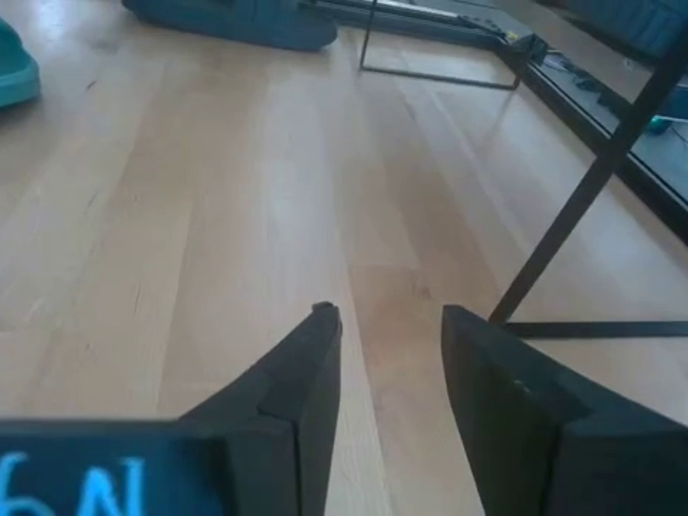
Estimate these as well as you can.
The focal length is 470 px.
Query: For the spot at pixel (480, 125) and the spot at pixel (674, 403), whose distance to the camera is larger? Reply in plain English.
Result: Comparing how far the spot at pixel (480, 125) and the spot at pixel (674, 403) are from the camera, the farther is the spot at pixel (480, 125).
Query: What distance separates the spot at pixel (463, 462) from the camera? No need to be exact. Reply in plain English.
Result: From the lens, the spot at pixel (463, 462) is about 203 millimeters away.
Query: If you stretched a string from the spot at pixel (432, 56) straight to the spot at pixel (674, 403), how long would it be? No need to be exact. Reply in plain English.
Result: Measured in 3D, the distance from the spot at pixel (432, 56) to the spot at pixel (674, 403) is 510 millimeters.
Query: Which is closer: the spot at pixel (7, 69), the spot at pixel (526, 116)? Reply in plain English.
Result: Between the spot at pixel (7, 69) and the spot at pixel (526, 116), the one that comes first in depth is the spot at pixel (7, 69).
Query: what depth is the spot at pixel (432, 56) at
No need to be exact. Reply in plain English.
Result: Along the camera's viewing axis, the spot at pixel (432, 56) is 618 millimeters out.
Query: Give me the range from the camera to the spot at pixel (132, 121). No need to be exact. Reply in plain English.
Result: In this image, the depth of the spot at pixel (132, 121) is roughly 356 millimeters.
